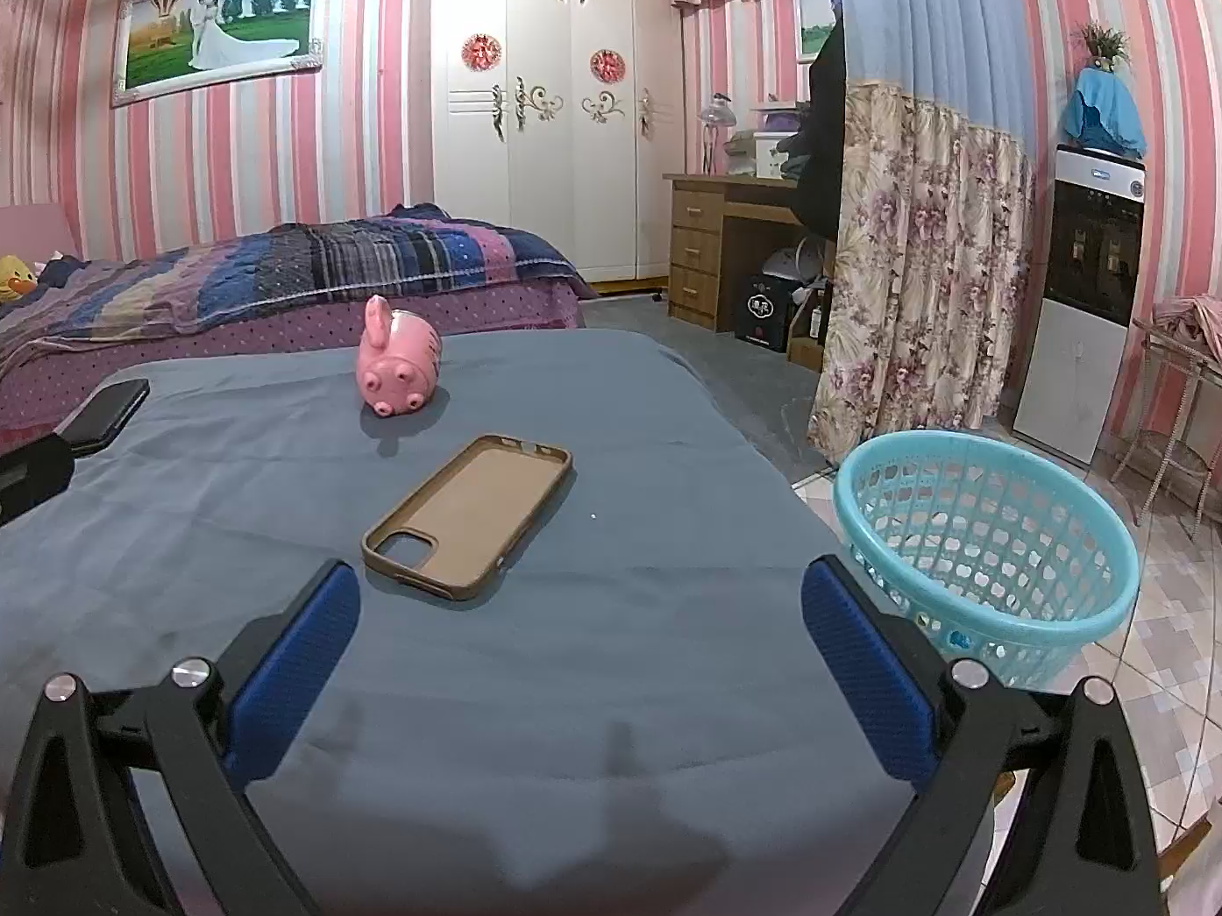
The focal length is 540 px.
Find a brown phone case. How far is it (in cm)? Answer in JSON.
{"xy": [470, 514], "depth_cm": 31.4}
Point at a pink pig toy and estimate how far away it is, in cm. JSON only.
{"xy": [396, 365], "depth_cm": 42.6}
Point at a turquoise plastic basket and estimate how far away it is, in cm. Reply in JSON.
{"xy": [989, 550], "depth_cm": 37.1}
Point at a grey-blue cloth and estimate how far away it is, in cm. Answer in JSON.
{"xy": [577, 616], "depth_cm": 24.3}
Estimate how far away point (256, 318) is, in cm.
111.5
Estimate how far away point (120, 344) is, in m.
0.950
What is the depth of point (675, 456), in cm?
38.4
